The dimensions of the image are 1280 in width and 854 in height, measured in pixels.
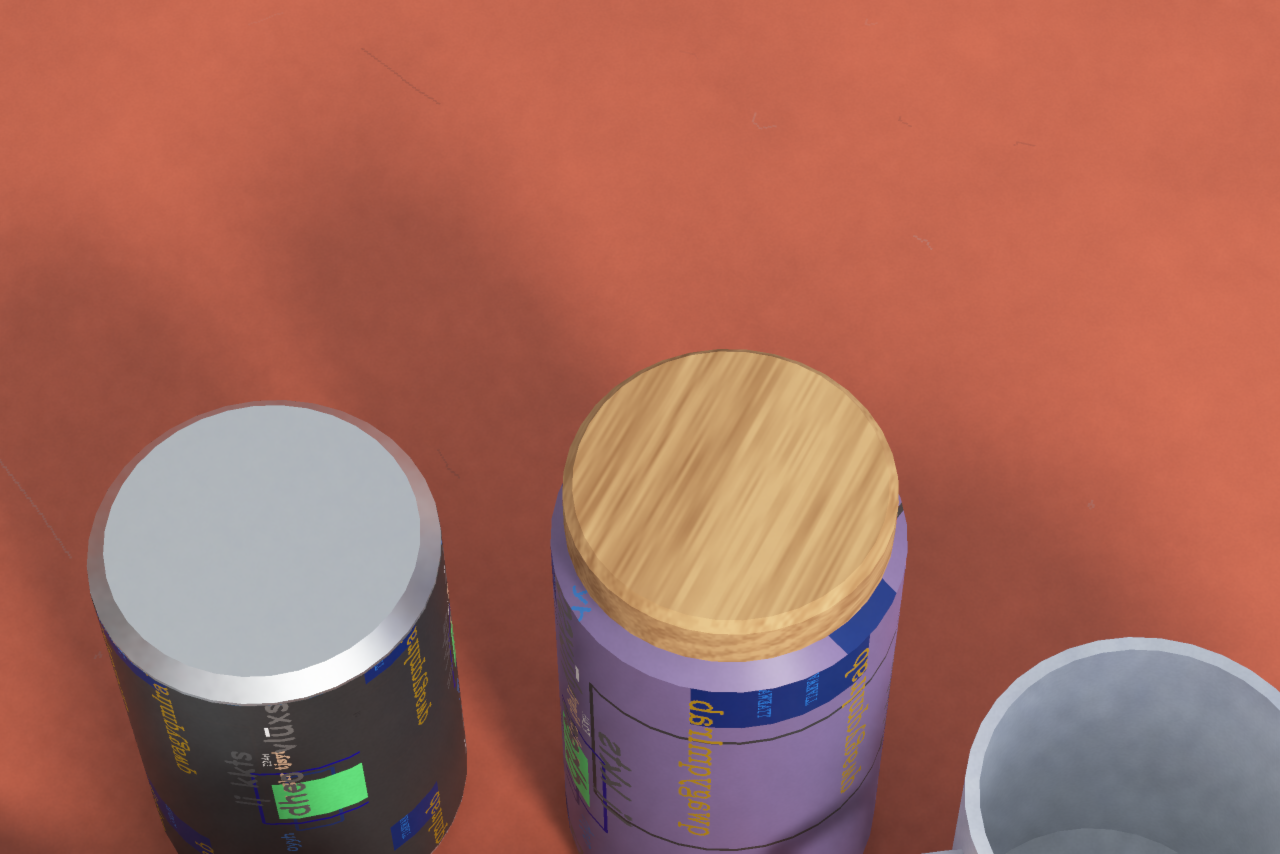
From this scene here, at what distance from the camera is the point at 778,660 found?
60.6cm

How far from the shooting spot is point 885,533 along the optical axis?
0.604m

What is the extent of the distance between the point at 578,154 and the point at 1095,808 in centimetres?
23.7

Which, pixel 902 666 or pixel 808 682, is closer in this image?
pixel 808 682

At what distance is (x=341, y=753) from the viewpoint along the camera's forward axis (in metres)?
0.652

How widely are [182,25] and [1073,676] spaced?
344mm

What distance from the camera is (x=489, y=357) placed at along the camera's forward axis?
2.628ft

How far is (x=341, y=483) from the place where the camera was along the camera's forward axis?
0.650 m

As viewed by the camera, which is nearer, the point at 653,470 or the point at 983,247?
the point at 653,470

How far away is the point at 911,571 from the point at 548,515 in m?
0.092

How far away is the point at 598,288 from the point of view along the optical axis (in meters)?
0.813

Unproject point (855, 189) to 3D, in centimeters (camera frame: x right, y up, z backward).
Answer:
(5.8, 6.4, -83.0)

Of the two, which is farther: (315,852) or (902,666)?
(902,666)

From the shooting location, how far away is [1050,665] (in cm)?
64.8

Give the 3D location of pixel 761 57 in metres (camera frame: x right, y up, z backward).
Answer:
(0.034, 0.102, -0.855)

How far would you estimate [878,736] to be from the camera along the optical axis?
67.0cm

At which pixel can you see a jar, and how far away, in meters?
(726, 610), 0.593 meters

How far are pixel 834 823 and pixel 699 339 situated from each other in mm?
170
